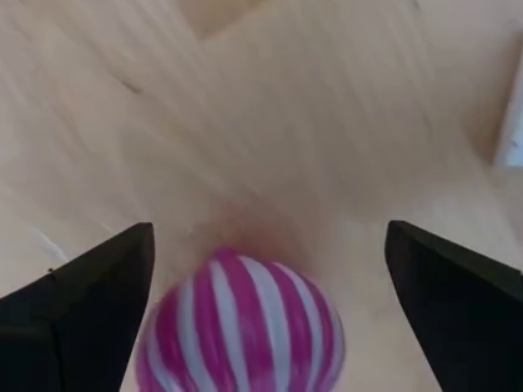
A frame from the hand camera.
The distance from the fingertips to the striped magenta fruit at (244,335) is 1.0 in.
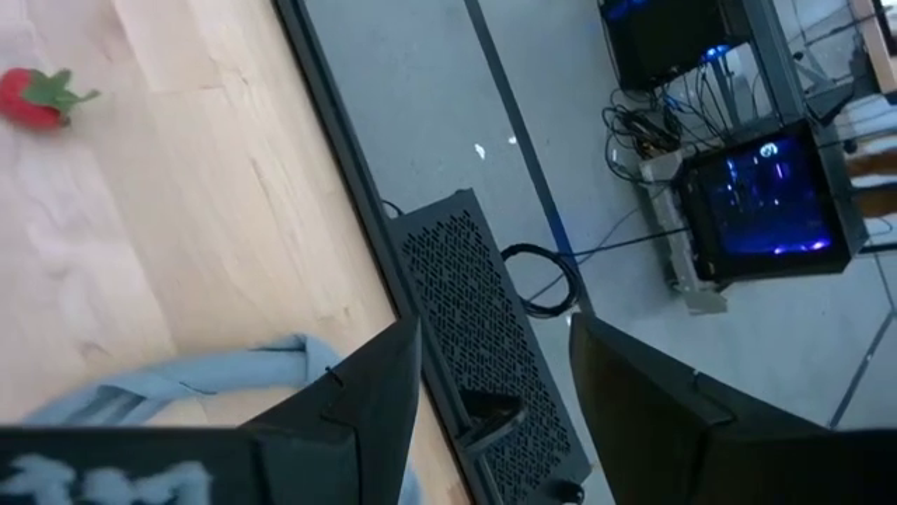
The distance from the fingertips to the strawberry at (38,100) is 12.4 in.
